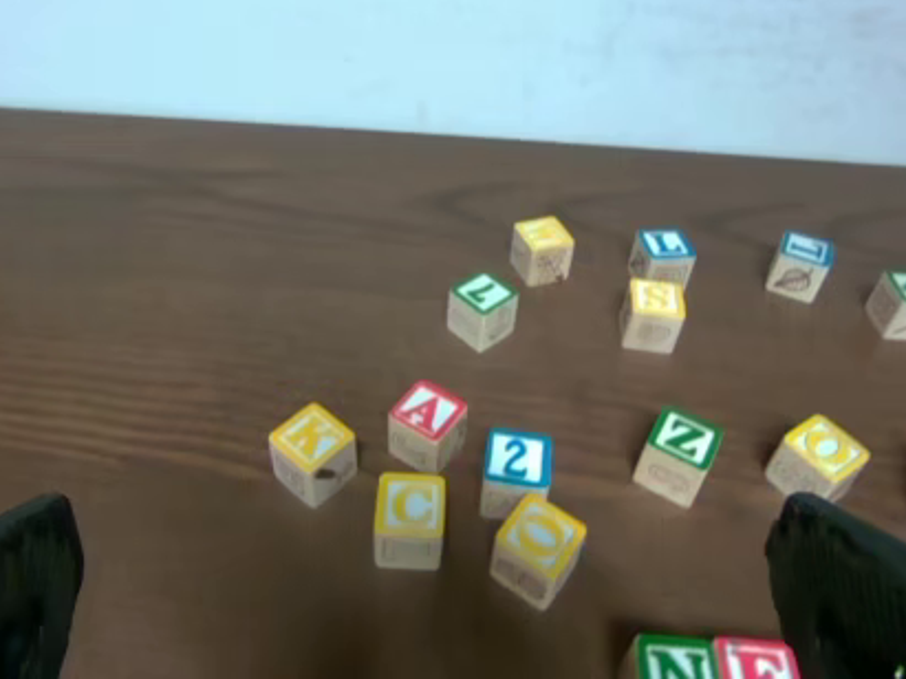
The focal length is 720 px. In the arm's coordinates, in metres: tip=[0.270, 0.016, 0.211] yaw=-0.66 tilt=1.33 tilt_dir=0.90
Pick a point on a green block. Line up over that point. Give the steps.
Green block: at (686, 435)
Spot straight below the gripper: below the image
Gap right in the image ≈ 0.136 m
Gap up in the image ≈ 0.165 m
Image right, in the arm's axes = (cos(yaw), sin(yaw)) = (cos(-0.66), sin(-0.66)) = (0.790, -0.613)
Image up, in the arm's axes = (-sin(yaw), cos(yaw)) = (0.613, 0.790)
Move = gap right × image right + gap up × image up = 0.136 × (0.790, -0.613) + 0.165 × (0.613, 0.790) = (0.209, 0.047) m
Goal = tip + move = (0.270, 0.016) + (0.209, 0.047) = (0.479, 0.063) m
Length of the move = √(0.209² + 0.047²) = 0.214 m
Already lined up (within 0.02 m)? 0.214 ≥ 0.02, so no
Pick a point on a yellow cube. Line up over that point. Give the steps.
Yellow cube: at (543, 245)
Spot straight below the gripper: below the image
Gap right in the image ≈ 0.085 m
Gap up in the image ≈ 0.311 m
Image right, in the arm's axes = (cos(yaw), sin(yaw)) = (cos(-0.66), sin(-0.66)) = (0.790, -0.613)
Image up, in the arm's axes = (-sin(yaw), cos(yaw)) = (0.613, 0.790)
Move = gap right × image right + gap up × image up = 0.085 × (0.790, -0.613) + 0.311 × (0.613, 0.790) = (0.258, 0.194) m
Goal = tip + move = (0.270, 0.016) + (0.258, 0.194) = (0.528, 0.210) m
Length of the move = √(0.258² + 0.194²) = 0.323 m
Already lined up (within 0.02 m)? 0.323 ≥ 0.02, so no
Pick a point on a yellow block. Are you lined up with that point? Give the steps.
Yellow block: at (818, 437)
Spot straight below the gripper: below the image
Gap right in the image ≈ 0.200 m
Gap up in the image ≈ 0.166 m
Image right, in the arm's axes = (cos(yaw), sin(yaw)) = (cos(-0.66), sin(-0.66)) = (0.790, -0.613)
Image up, in the arm's axes = (-sin(yaw), cos(yaw)) = (0.613, 0.790)
Move = gap right × image right + gap up × image up = 0.200 × (0.790, -0.613) + 0.166 × (0.613, 0.790) = (0.260, 0.009) m
Goal = tip + move = (0.270, 0.016) + (0.260, 0.009) = (0.530, 0.025) m
Length of the move = √(0.260² + 0.009²) = 0.260 m
Lined up (within 0.02 m)? 0.260 ≥ 0.02, so no
